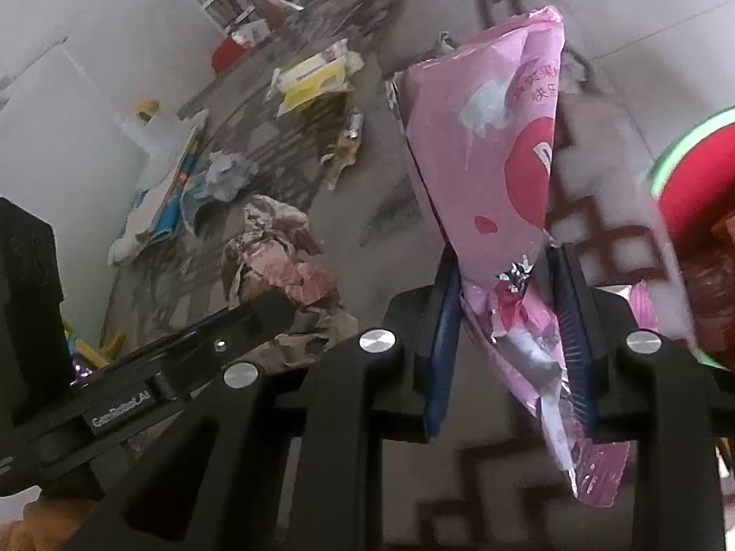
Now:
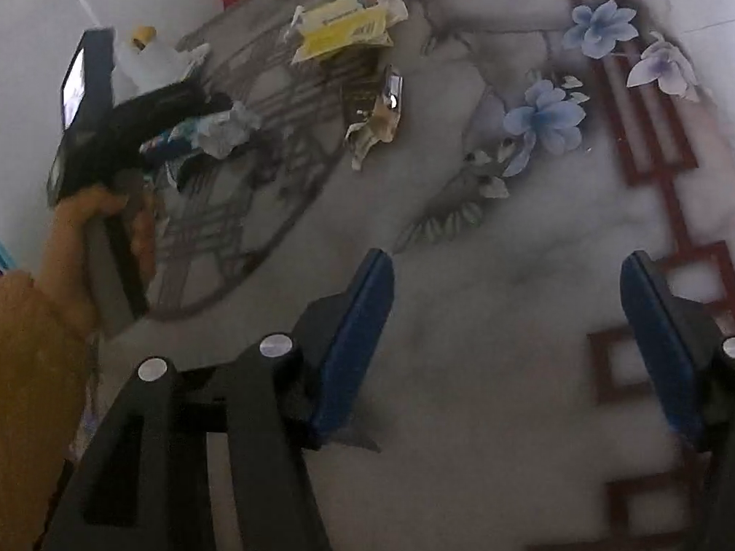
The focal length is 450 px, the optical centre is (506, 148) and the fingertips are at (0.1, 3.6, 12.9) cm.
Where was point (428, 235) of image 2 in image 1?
[383, 228]
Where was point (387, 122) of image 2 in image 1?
[349, 149]
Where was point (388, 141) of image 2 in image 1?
[352, 164]
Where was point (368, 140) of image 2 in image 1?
[338, 166]
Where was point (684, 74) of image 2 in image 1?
[571, 74]
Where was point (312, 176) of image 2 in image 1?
[300, 202]
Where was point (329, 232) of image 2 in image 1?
[314, 242]
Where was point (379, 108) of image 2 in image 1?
[342, 140]
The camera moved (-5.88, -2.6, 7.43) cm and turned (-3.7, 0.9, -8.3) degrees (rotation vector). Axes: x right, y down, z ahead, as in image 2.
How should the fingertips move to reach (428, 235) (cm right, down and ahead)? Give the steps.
In image 1: (383, 228)
Lens distortion: too large to triangulate
Depth by eye ≈ 25.9 cm
Right of the camera = (x − centre x) × depth / focal length = (428 − 506) × 25.9 / 450 = -4.5 cm
Down from the camera = (y − centre y) × depth / focal length = (235 − 148) × 25.9 / 450 = 5.0 cm
From the fingertips = (right, down, depth) − fingertips = (-4.5, 5.0, 25.9) − (0.1, 3.6, 12.9) = (-4.6, 1.4, 13.0) cm
Is that point where the fingertips would close? no
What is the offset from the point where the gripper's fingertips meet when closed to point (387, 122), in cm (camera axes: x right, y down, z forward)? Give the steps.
In image 1: (349, 149)
Lens distortion: too large to triangulate
Depth by eye ≈ 30.4 cm
Right of the camera ≈ -8.3 cm
Down from the camera ≈ -1.8 cm
From the fingertips = (right, down, depth) − fingertips = (-8.3, -1.8, 30.4) − (0.1, 3.6, 12.9) = (-8.4, -5.4, 17.5) cm
Is that point where the fingertips would close? no
